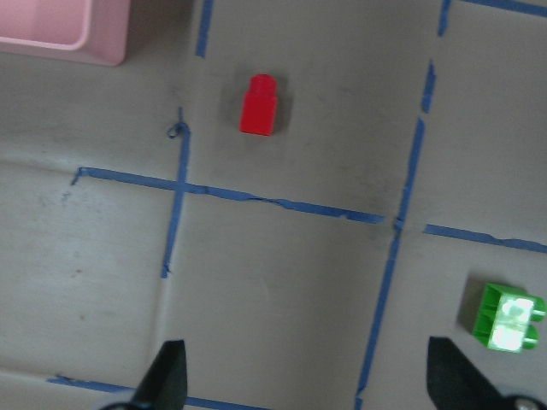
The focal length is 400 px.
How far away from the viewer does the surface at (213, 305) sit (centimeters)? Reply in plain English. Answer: Relative to the camera, the surface at (213, 305) sits at a depth of 44.0 cm.
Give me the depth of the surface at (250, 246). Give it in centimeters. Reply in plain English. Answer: The camera is separated from the surface at (250, 246) by 43.2 cm.
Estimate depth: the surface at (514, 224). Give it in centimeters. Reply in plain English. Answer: The estimated depth of the surface at (514, 224) from the camera is 43.1 cm.
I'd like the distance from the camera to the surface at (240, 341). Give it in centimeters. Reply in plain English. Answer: The camera sees the surface at (240, 341) at a depth of 44.6 cm.
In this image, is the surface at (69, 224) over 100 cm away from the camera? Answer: nope
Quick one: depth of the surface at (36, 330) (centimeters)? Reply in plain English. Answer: Relative to the camera, the surface at (36, 330) sits at a depth of 44.3 cm.
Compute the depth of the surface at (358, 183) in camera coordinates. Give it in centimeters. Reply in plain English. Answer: By my estimate, the surface at (358, 183) is 42.4 cm from the camera.
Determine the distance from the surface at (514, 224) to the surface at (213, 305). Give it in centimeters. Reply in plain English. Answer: The surface at (213, 305) lies at a distance from the surface at (514, 224) of about 34.0 cm.
